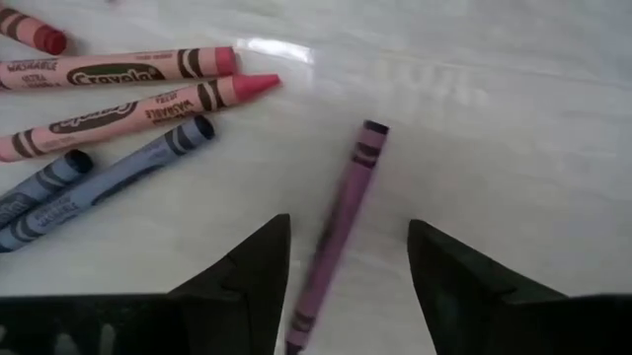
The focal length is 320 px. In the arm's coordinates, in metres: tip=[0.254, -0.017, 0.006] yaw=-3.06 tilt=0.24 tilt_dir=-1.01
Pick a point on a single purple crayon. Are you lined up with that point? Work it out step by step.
Single purple crayon: at (340, 222)
Spot straight below the gripper: (349, 233)
Gap right in the image ≈ -0.003 m
Gap up in the image ≈ 0.005 m
Image right, in the arm's axes = (cos(yaw), sin(yaw)) = (cos(-3.06), sin(-3.06)) = (-0.997, -0.082)
Image up, in the arm's axes = (-sin(yaw), cos(yaw)) = (0.082, -0.997)
Move = gap right × image right + gap up × image up = -0.003 × (-0.997, -0.082) + 0.005 × (0.082, -0.997) = (0.003, -0.005) m
Target = tip + move = (0.254, -0.017) + (0.003, -0.005) = (0.257, -0.022) m
Length of the move = √(0.003² + (-0.005)²) = 0.006 m
Lined up (within 0.02 m)? 0.006 < 0.02, so yes
